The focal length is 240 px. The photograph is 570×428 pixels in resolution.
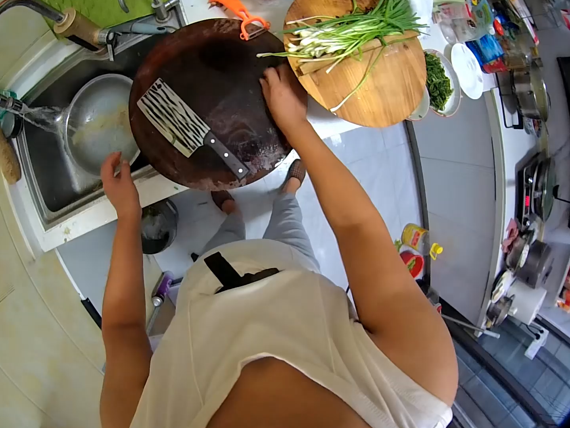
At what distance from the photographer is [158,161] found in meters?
0.453

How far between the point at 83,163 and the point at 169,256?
840mm

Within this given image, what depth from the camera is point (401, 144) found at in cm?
141.2

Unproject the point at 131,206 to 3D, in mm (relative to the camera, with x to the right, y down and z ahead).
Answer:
(-275, -8, 376)

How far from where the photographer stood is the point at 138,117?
421mm

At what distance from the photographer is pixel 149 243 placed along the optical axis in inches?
45.60

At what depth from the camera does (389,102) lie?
39.6 centimetres

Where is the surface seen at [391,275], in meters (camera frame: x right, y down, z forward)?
(0.130, 0.077, 0.272)

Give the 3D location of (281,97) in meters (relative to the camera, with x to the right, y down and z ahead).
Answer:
(-0.003, -0.209, 0.407)

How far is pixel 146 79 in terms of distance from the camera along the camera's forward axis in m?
0.398

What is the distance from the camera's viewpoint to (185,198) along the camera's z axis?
1.229m

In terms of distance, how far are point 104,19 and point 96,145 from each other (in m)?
0.377

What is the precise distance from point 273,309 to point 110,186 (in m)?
0.357

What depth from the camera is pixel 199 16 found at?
1.327 ft

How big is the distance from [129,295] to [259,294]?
0.725 feet

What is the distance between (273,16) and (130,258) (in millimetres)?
587

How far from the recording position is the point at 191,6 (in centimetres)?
39.3

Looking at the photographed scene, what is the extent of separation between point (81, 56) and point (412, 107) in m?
0.815
